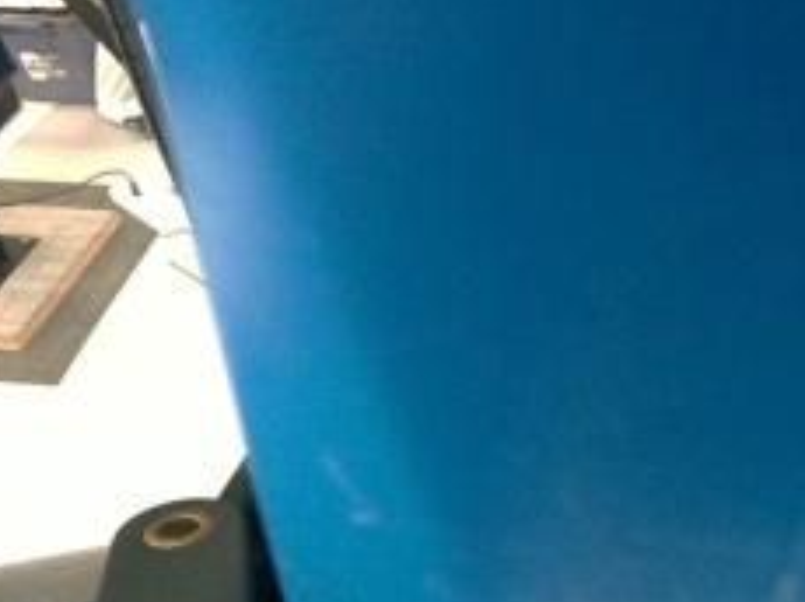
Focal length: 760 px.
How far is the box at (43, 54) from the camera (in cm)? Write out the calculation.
Actual size ≈ 21.8 cm
Edge pixels: (43, 15), (43, 99)
Size in pixels = 99 − 15 = 84 px
Depth = focal length × actual size / size in pixels = 760 × 21.8 / 84 = 197.2 cm
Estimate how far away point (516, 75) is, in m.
0.038
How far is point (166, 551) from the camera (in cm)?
7.9
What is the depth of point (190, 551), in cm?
7.9
